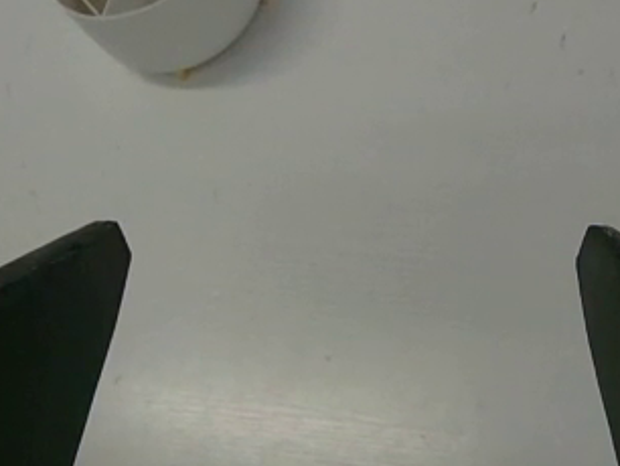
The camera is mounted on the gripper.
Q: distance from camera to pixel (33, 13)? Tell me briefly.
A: Seen from the camera, pixel (33, 13) lies at a depth of 71.8 centimetres.
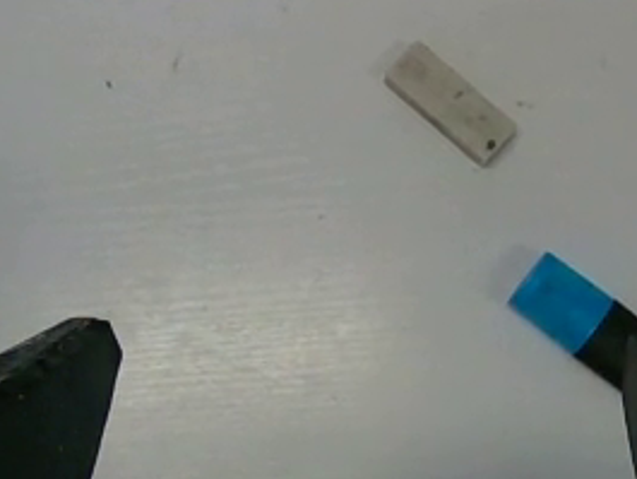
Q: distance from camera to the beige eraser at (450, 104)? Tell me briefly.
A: Seen from the camera, the beige eraser at (450, 104) lies at a depth of 37.1 centimetres.
